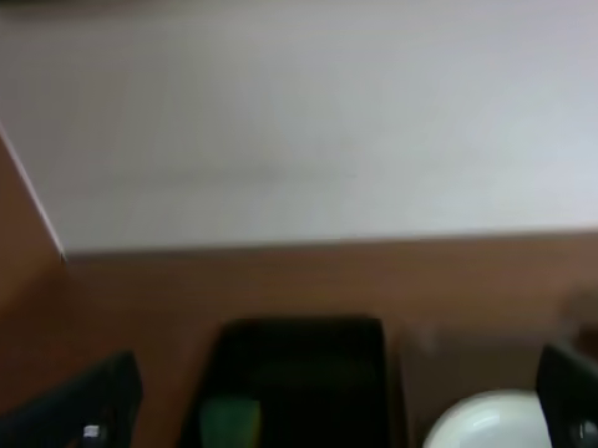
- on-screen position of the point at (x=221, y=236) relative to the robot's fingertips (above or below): above
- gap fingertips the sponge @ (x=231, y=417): 32 centimeters
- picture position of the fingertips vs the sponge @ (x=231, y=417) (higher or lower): higher
